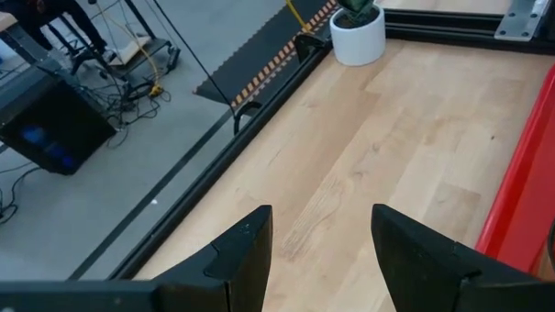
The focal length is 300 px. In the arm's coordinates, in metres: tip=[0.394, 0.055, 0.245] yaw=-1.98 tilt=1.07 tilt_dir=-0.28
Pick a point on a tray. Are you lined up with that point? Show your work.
Tray: pixel (543, 187)
Where the gripper would land if lowered straight down: below the image
Gap right in the image ≈ 0.228 m
Gap up in the image ≈ 0.146 m
Image right, in the arm's axes = (cos(yaw), sin(yaw)) = (cos(-1.98), sin(-1.98)) = (-0.398, -0.917)
Image up, in the arm's axes = (-sin(yaw), cos(yaw)) = (0.917, -0.398)
Move = gap right × image right + gap up × image up = 0.228 × (-0.398, -0.917) + 0.146 × (0.917, -0.398) = (0.043, -0.267) m
Target = tip + move = (0.394, 0.055) + (0.043, -0.267) = (0.437, -0.212) m
Distance to move = √(0.043² + (-0.267)²) = 0.270 m
Lined up (within 0.02 m)? 0.270 ≥ 0.02, so no
